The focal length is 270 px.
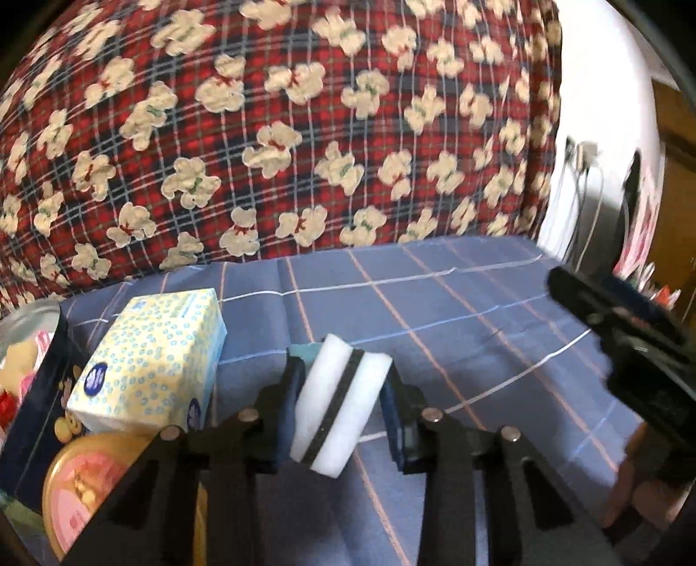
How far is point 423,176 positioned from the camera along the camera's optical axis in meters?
0.386

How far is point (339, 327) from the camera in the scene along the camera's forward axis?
25.4 centimetres

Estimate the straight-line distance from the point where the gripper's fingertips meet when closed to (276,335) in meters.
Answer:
0.125

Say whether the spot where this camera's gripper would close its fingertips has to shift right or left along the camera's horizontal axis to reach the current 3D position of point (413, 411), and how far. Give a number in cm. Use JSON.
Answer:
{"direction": "right", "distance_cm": 2.5}

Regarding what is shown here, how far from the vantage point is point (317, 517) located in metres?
0.111

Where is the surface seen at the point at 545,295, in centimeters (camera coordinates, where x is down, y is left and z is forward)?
(-0.3, -30.6, 31.0)

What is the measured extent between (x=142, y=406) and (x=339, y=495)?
12.1 centimetres

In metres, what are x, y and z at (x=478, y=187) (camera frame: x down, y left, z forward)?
(-0.209, -0.261, 0.423)

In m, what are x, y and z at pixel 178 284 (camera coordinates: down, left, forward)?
(-0.017, 0.213, 0.303)

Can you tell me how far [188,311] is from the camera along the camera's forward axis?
0.576 feet

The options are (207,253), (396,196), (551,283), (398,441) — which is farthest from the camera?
(396,196)

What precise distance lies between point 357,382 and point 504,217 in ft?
1.860

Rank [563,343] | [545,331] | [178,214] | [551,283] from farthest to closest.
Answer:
[178,214] > [545,331] > [563,343] > [551,283]

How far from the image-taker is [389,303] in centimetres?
28.9

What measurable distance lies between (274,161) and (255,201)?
0.059 metres

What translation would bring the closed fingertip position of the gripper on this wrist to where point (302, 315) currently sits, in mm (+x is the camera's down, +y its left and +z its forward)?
(-17, 38, 136)

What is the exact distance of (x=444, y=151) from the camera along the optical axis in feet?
1.208

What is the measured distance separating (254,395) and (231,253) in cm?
24.3

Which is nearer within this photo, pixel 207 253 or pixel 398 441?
pixel 398 441

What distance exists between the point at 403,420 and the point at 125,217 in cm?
37.9

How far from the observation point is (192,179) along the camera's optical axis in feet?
0.887

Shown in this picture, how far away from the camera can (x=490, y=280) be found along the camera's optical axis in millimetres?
340

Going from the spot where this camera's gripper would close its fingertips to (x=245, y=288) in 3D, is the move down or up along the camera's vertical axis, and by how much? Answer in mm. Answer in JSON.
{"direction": "up", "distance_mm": 46}

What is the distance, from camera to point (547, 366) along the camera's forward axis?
0.199 meters

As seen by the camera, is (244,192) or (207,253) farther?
(207,253)

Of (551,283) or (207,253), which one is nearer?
(551,283)

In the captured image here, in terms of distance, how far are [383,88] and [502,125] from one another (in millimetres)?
269
